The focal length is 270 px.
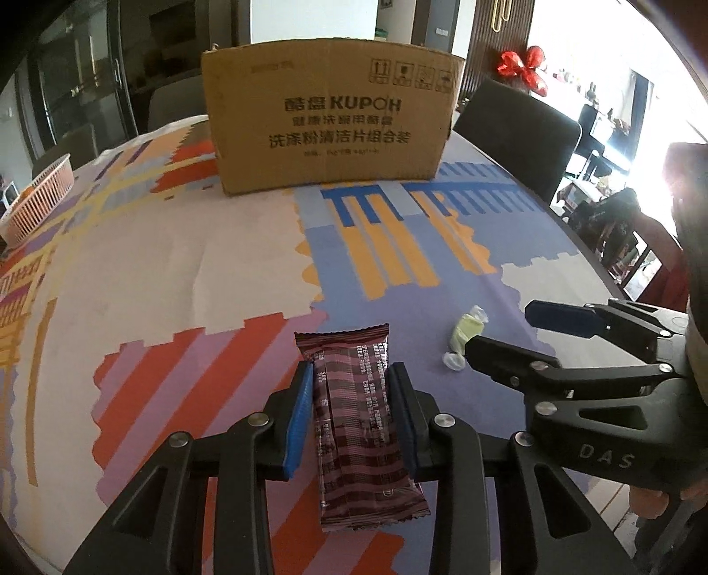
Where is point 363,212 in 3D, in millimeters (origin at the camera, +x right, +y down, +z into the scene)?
(11, -79, 235)

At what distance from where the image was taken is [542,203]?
0.288 meters

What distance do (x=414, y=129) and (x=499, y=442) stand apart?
10.27 inches

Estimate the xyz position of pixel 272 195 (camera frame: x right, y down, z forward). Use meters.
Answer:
(-0.077, -0.103, 0.244)

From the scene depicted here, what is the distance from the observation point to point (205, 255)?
7.65 inches

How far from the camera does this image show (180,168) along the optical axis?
291 millimetres

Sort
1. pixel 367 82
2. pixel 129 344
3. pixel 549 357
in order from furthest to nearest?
pixel 367 82
pixel 129 344
pixel 549 357

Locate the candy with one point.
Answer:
(467, 336)

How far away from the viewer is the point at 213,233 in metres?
0.210

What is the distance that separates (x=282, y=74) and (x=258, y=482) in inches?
9.71

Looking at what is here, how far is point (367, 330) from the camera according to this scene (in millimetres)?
130

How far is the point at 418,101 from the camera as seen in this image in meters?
0.195

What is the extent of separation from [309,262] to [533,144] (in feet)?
2.329

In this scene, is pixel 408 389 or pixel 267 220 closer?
pixel 408 389

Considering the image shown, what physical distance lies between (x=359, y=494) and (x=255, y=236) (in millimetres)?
195

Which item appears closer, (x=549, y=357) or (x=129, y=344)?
(x=549, y=357)

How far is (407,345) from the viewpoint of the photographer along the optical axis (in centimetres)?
16.1

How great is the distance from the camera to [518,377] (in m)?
0.093

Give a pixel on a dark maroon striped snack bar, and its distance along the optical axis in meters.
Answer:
[359,420], 0.103 meters
